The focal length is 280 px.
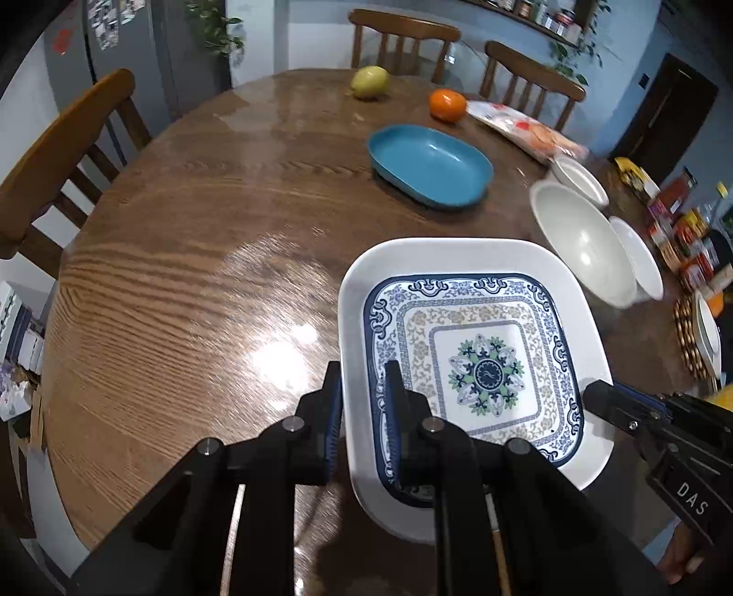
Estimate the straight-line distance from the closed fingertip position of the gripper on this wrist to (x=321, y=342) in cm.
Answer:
6.0

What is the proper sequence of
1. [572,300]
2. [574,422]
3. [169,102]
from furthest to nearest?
[169,102] → [572,300] → [574,422]

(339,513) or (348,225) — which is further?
(348,225)

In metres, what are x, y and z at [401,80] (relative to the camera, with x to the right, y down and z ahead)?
(0.069, -0.459, 0.453)

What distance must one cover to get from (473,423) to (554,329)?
80 millimetres

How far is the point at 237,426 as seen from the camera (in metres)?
0.148

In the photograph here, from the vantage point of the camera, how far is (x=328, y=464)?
7.0 cm

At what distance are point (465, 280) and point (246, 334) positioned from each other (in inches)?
5.72

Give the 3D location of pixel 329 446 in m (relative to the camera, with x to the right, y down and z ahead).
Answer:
(-0.012, 0.043, 0.074)

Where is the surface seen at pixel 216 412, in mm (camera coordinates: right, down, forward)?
(-97, 71, 150)

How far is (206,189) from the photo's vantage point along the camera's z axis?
24.0cm

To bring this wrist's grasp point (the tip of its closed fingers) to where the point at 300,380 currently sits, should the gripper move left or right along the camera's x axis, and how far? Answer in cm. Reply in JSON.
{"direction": "left", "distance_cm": 4.2}

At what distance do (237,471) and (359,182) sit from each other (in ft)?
0.857

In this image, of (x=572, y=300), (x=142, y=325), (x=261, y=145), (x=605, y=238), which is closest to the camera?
(x=572, y=300)

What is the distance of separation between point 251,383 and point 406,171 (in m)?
0.250

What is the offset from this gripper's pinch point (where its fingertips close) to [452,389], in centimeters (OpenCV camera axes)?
(4.2, 0.9, -0.1)

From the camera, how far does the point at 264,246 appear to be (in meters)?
0.213

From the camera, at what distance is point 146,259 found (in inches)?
7.61

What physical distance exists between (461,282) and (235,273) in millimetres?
162

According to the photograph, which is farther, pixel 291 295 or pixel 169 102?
pixel 169 102

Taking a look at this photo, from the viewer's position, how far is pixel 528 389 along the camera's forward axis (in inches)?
5.10

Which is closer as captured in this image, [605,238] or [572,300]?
[572,300]

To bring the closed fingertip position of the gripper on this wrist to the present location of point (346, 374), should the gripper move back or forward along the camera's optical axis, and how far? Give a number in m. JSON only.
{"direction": "back", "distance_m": 0.018}

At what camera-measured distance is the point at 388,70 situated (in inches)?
35.25

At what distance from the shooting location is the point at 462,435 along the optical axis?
72mm

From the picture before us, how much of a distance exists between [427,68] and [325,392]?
57.11 inches

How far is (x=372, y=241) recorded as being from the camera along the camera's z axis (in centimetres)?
22.8
